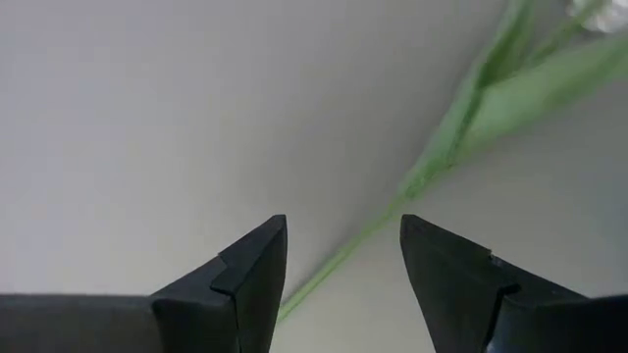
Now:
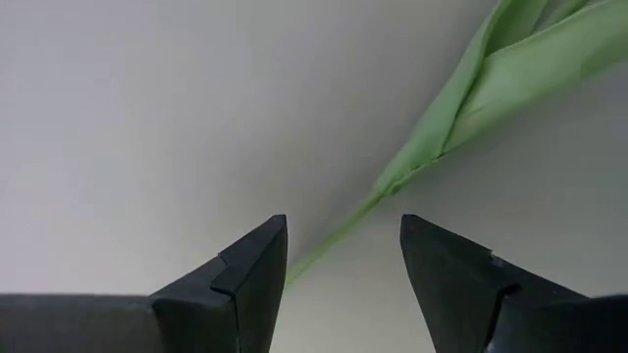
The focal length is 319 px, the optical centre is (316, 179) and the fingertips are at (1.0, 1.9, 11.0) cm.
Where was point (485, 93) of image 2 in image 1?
[481, 117]
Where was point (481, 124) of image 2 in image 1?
[481, 141]
